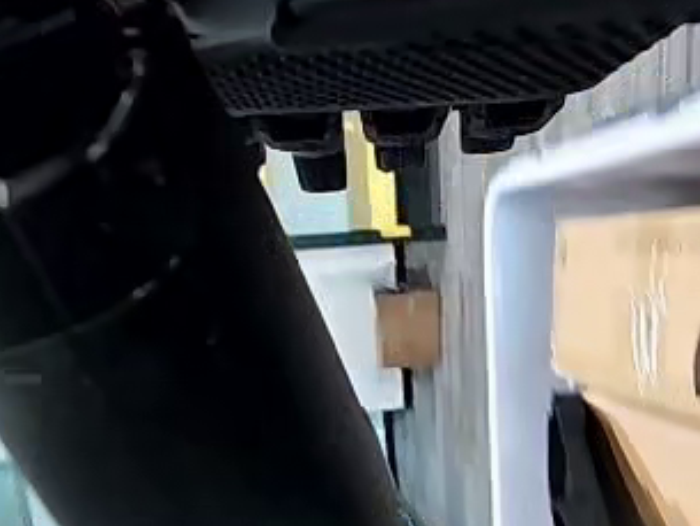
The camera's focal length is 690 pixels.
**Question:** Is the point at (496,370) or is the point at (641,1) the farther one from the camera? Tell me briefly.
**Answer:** It would be the point at (496,370).

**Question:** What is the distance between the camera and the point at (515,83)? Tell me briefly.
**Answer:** Estimated at 7.9 centimetres.

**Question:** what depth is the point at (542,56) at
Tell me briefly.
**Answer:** Approximately 7.1 centimetres.

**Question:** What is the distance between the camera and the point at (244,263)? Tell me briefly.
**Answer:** 6.1 centimetres or so.

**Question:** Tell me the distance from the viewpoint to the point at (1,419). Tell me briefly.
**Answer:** Around 5.9 centimetres.

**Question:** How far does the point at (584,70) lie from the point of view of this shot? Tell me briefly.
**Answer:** Looks like 7.5 centimetres.

